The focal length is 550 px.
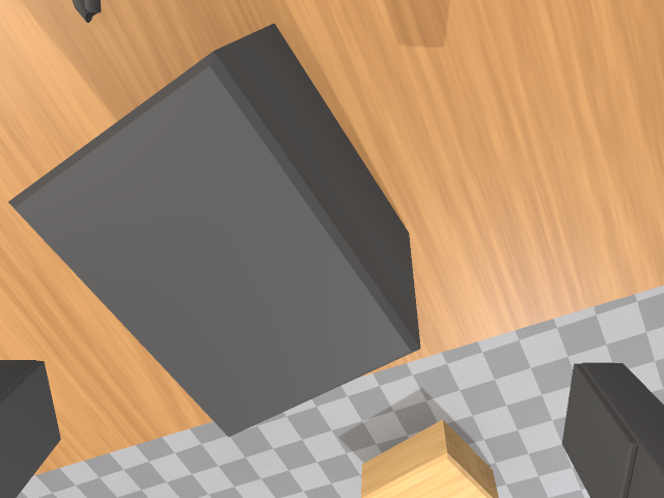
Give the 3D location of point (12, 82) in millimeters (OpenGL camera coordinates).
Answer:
(-87, 45, -151)

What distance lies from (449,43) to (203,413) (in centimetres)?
14.9

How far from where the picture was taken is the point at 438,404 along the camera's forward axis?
0.191 m

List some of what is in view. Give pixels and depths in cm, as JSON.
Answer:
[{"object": "block", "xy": [237, 236], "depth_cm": 10.1}]

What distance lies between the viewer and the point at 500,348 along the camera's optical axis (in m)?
0.178

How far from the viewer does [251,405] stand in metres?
0.119

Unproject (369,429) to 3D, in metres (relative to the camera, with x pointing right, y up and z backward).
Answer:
(0.014, -0.065, -0.198)

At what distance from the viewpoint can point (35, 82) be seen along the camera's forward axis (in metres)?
0.151

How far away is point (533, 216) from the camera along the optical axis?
156 millimetres

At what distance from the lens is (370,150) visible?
152 mm

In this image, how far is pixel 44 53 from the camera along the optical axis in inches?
5.79

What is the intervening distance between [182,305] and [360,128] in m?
0.070

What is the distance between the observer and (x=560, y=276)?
0.164 metres

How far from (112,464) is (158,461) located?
0.75 inches
